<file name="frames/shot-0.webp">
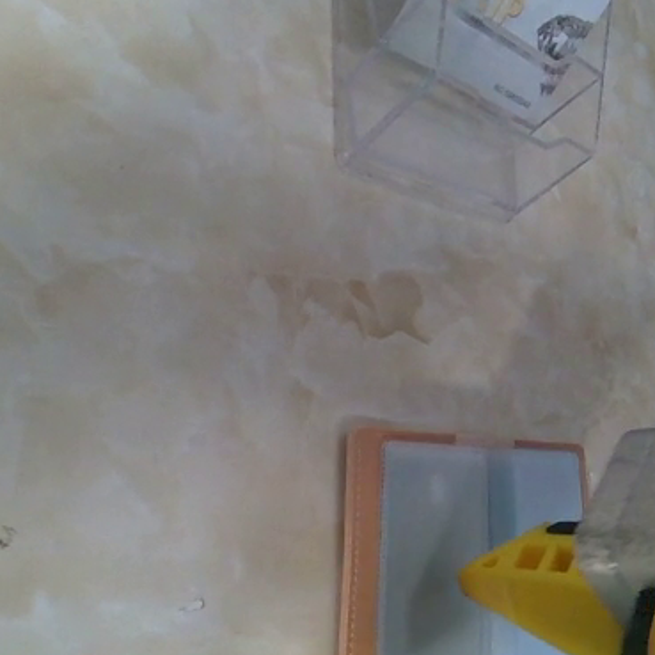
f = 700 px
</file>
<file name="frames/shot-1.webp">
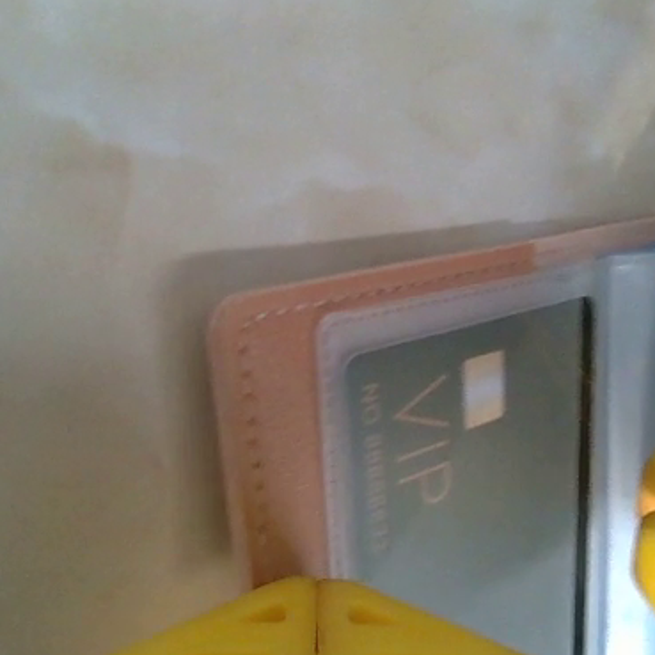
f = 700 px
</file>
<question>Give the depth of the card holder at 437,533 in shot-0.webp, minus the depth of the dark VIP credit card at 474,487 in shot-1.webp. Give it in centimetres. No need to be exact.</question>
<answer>14 cm.</answer>
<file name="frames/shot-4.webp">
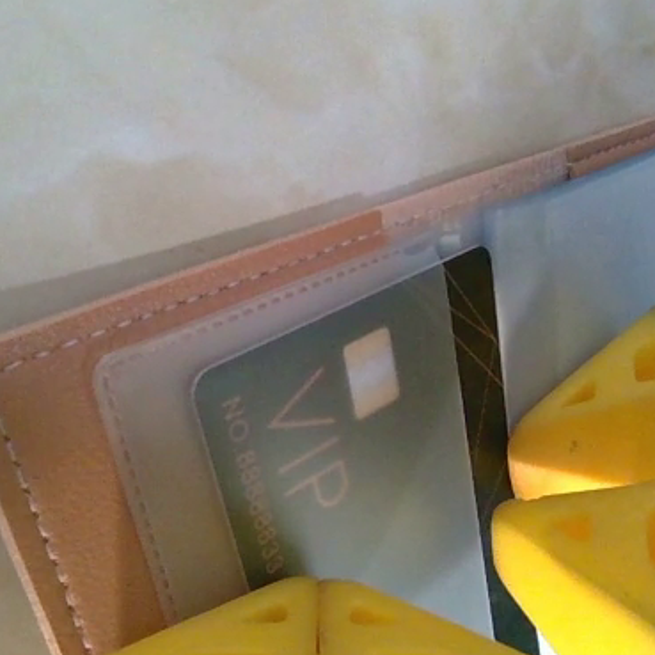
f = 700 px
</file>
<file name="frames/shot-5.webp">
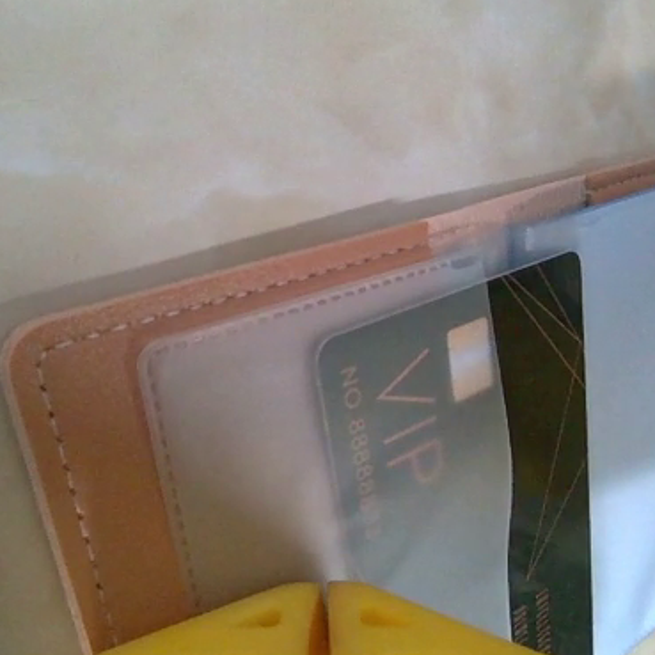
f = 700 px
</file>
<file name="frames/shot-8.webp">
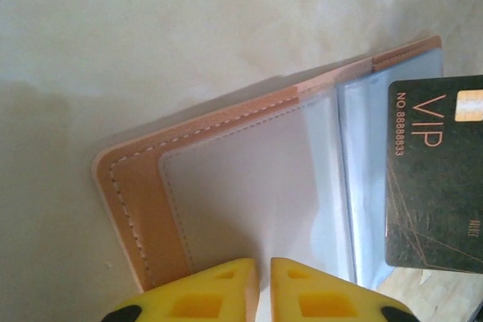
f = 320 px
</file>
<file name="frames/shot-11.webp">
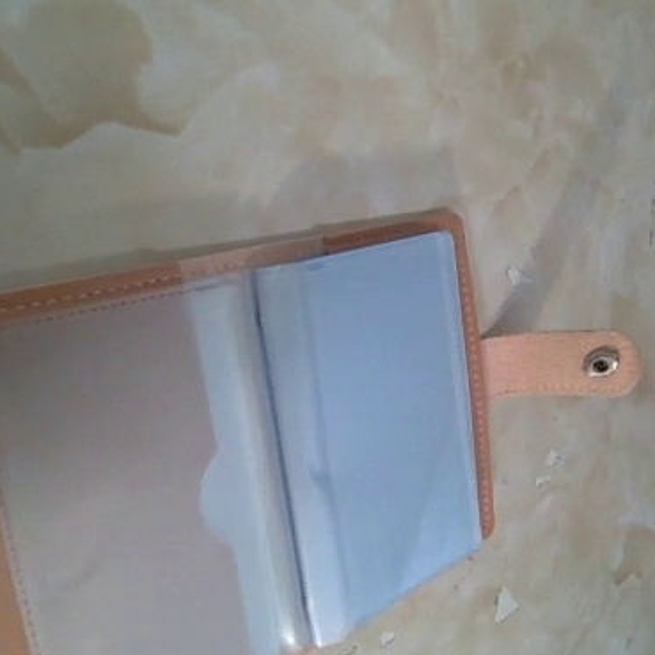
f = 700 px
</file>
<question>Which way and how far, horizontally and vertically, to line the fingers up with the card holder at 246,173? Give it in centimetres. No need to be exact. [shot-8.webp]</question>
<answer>0 cm to the left, 3 cm up.</answer>
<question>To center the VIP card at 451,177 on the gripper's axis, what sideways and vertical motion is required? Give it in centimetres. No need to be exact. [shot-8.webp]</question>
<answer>7 cm to the right, 1 cm up.</answer>
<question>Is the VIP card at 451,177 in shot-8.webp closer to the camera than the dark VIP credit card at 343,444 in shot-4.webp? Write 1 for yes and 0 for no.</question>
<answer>0</answer>
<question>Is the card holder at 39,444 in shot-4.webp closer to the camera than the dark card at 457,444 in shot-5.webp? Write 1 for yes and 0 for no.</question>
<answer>1</answer>
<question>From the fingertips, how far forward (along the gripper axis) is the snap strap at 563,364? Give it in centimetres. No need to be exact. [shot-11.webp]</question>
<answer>Around 13 cm.</answer>
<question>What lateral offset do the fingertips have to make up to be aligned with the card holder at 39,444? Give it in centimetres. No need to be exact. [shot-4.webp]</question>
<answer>3 cm to the left.</answer>
